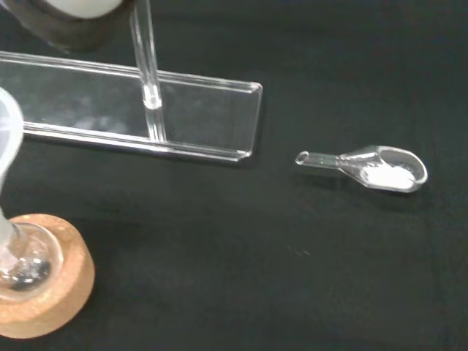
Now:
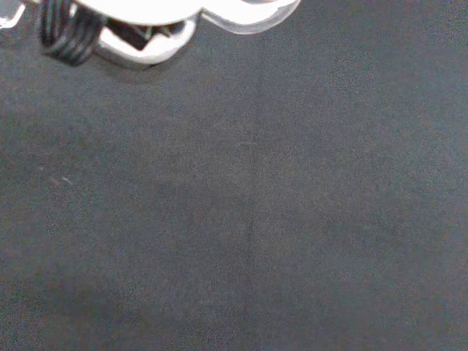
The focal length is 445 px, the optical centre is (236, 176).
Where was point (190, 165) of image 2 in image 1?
[385, 229]
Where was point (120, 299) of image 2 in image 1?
[361, 325]
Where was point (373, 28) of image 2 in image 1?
out of view
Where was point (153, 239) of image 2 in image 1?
[373, 284]
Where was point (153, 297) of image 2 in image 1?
[383, 324]
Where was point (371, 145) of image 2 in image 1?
out of view
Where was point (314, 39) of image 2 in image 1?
[456, 119]
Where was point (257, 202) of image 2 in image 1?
[441, 252]
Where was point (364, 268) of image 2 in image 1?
out of view
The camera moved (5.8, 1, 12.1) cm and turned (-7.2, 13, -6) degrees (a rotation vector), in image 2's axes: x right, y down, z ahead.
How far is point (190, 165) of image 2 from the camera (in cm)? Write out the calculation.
Match in image 1: (385, 229)
Lens distortion: small
Without the rotation = (385, 229) rotated by (7.2, -13, 6) degrees = (275, 181)
Shift in x = 275 - 190 = 85 px
Pixels from centre = 275 - 236 = 39 px
Depth = (focal length × move right - pixels from centre × move ahead) / shift = (445 × 5.8 - 39 × 12.1) / 85 = (2581 - 471.9) / 85 = 2109.1 / 85 = 24.8 cm
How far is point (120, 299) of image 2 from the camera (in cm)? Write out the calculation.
Match in image 1: (361, 325)
Lens distortion: small
Without the rotation = (361, 325) rotated by (7.2, -13, 6) degrees = (242, 267)
Shift in x = 242 - 120 = 122 px
Pixels from centre = 242 - 236 = 6 px
Depth = (focal length × move right - pixels from centre × move ahead) / shift = (445 × 5.8 - 6 × 12.1) / 122 = (2581 - 72.6) / 122 = 2508.4 / 122 = 20.6 cm
